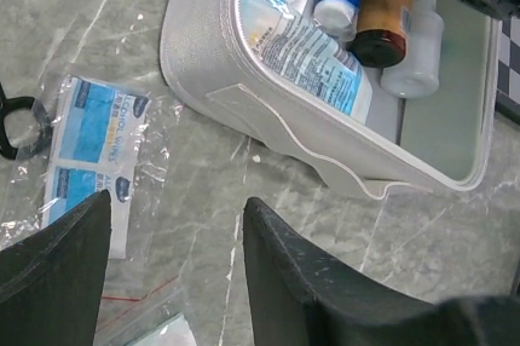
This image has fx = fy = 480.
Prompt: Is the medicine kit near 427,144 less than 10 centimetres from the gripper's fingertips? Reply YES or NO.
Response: NO.

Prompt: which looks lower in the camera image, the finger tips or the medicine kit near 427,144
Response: The finger tips.

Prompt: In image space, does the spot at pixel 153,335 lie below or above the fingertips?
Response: Below.

